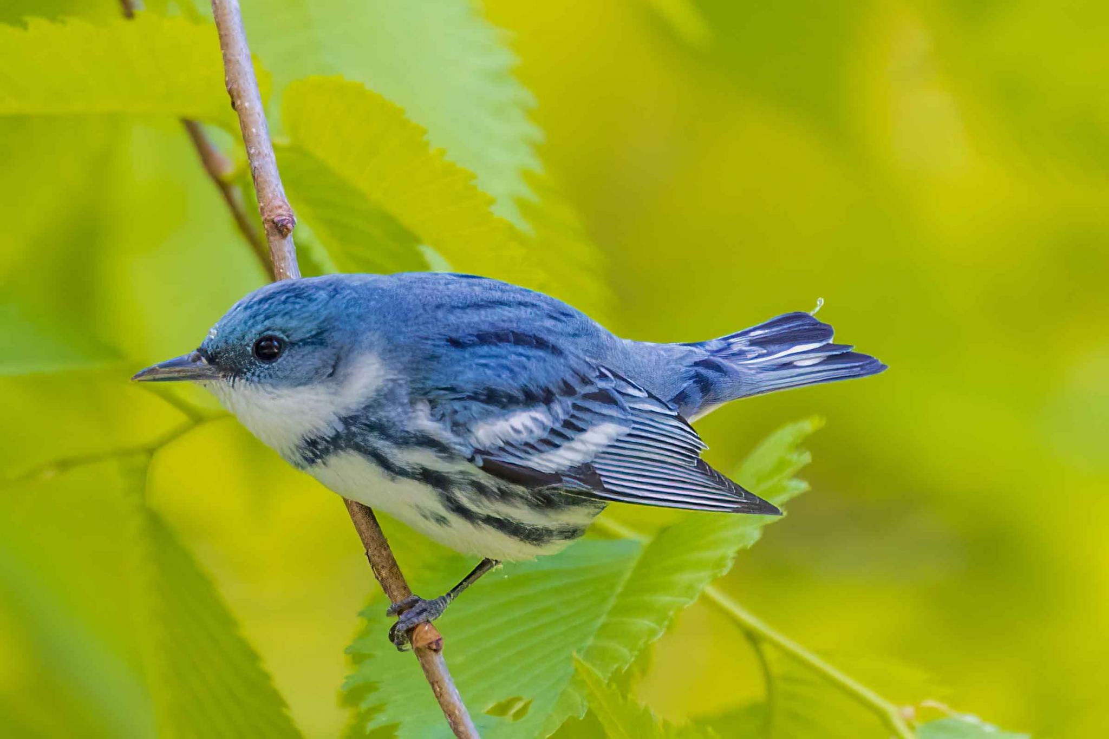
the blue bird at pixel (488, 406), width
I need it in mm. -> 50
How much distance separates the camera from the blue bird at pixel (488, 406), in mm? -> 228
